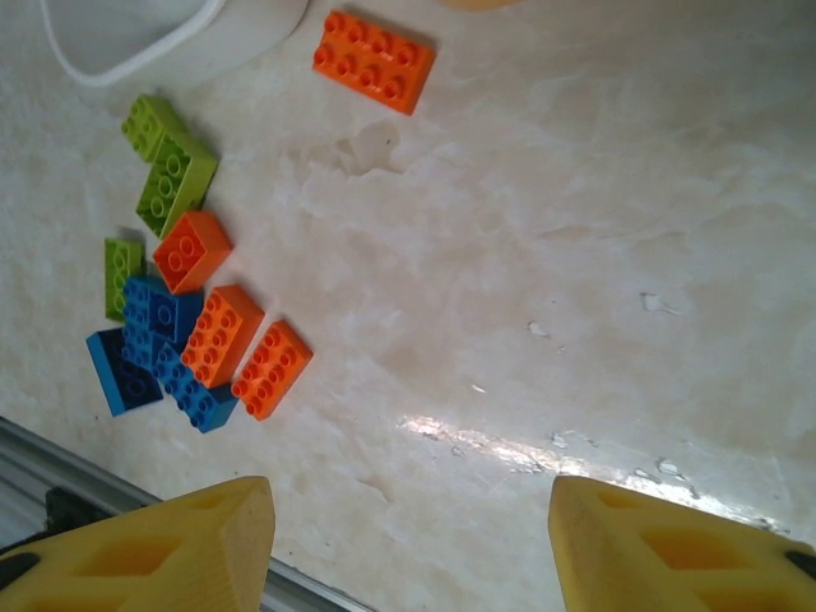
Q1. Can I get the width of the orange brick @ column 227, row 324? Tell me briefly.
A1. 1.4 inches wide.

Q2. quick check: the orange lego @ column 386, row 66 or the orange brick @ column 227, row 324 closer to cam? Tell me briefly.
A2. The orange lego, by the look of it.

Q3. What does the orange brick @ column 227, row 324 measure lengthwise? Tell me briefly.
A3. Around 2.7 inches, longest side.

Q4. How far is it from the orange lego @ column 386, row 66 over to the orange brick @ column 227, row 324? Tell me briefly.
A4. Somewhere around 7.0 inches.

